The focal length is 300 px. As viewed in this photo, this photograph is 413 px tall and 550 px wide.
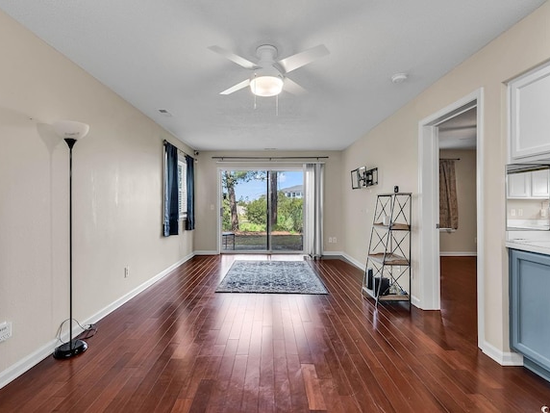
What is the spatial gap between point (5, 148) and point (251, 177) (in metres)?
5.47

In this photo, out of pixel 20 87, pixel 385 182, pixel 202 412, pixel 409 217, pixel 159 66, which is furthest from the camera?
pixel 385 182

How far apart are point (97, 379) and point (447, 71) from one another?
12.6ft

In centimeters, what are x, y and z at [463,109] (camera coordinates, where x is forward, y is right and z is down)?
(284, 171, -88)

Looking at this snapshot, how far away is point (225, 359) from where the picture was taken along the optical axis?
2301mm

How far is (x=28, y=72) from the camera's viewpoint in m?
2.14

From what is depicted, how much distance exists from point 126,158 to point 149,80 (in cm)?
107

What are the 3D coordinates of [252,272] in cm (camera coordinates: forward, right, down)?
(517, -39, 113)

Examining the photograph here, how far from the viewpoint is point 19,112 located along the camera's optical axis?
6.75 feet

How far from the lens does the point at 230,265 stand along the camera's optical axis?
230 inches

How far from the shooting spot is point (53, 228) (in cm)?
238

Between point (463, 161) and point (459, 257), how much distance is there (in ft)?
7.03

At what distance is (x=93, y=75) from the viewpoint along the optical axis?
288 centimetres

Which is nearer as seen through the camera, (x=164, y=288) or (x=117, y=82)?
(x=117, y=82)

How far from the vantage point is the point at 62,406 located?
1.72 meters

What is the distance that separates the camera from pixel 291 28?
2.15 m

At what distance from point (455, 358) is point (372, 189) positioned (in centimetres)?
317

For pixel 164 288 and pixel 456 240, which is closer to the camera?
pixel 164 288

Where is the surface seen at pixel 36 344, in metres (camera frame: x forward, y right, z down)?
(2.19, -1.78, 1.02)

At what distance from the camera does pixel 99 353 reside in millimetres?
2361

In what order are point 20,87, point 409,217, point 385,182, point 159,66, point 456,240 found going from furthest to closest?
point 456,240
point 385,182
point 409,217
point 159,66
point 20,87

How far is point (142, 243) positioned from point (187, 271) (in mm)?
1310

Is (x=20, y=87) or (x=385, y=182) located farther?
(x=385, y=182)
